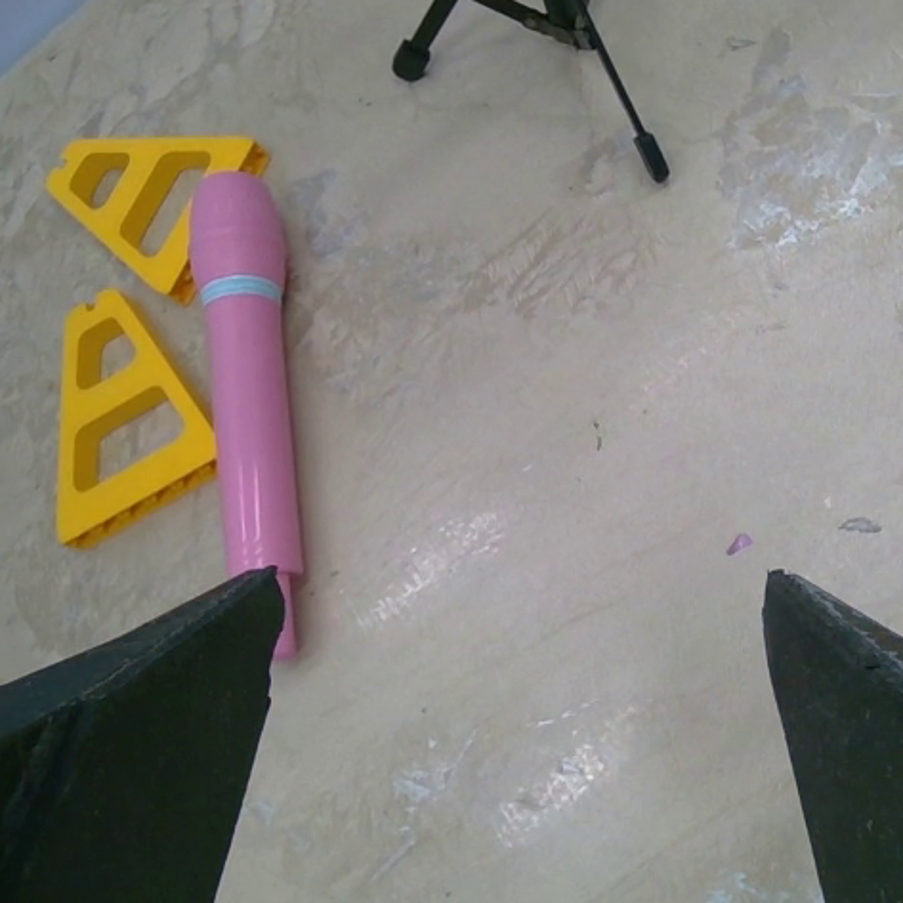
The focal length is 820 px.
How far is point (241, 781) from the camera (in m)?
0.127
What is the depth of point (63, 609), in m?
0.400
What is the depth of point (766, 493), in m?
0.330
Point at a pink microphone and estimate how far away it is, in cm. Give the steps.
Position in the image: (235, 226)
Edge pixels: (228, 172), (287, 658)
Apparent size = sqrt((287 - 228)**2 + (658 - 172)**2) = 490 px
Actual size ~ 23.2 cm
Depth = focal length * actual size / apparent size = 820 * 23.2 / 490 = 38.8 cm
